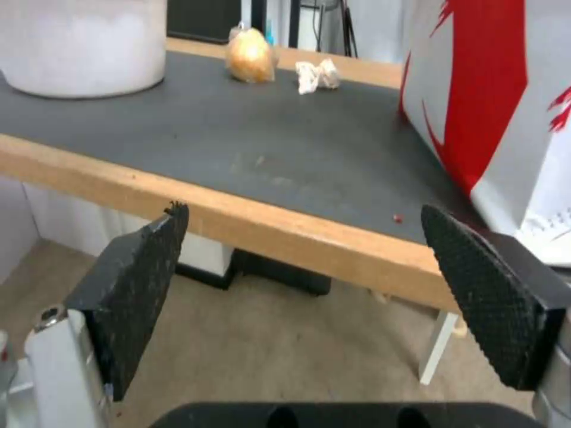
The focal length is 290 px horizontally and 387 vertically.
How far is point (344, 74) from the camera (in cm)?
60.3
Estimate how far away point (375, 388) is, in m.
1.004
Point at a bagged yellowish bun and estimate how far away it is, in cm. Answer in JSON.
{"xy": [250, 61], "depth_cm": 46.1}
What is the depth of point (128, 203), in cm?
25.3
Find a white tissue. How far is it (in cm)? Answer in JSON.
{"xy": [322, 76], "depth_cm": 47.7}
